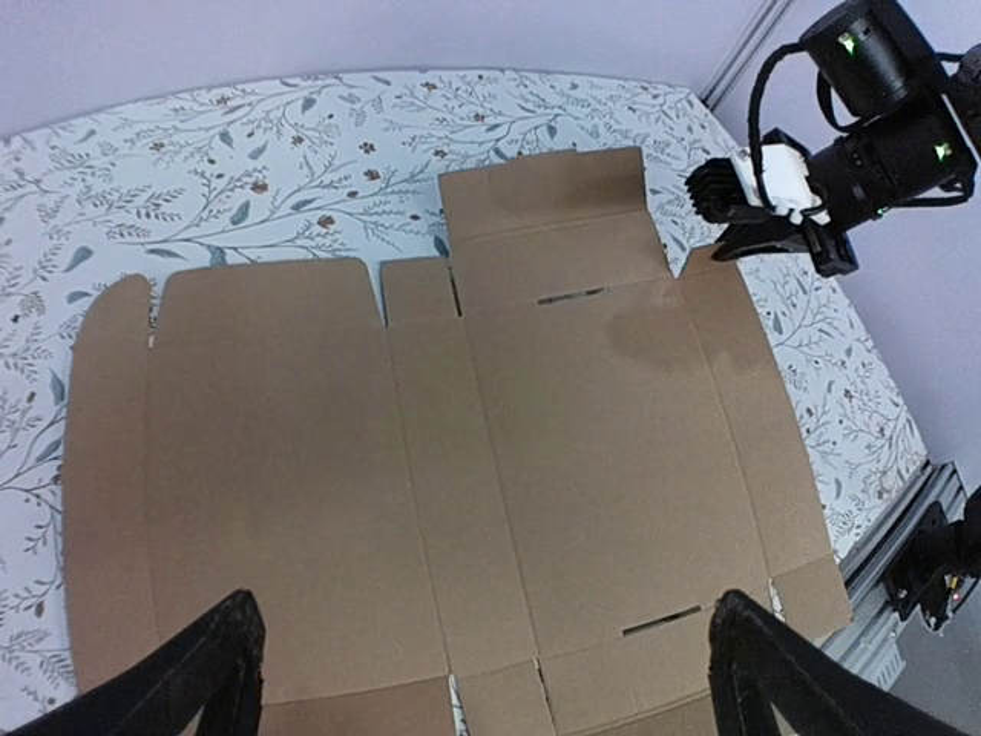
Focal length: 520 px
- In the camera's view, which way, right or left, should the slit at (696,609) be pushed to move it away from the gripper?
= right
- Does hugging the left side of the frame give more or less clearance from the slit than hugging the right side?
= more
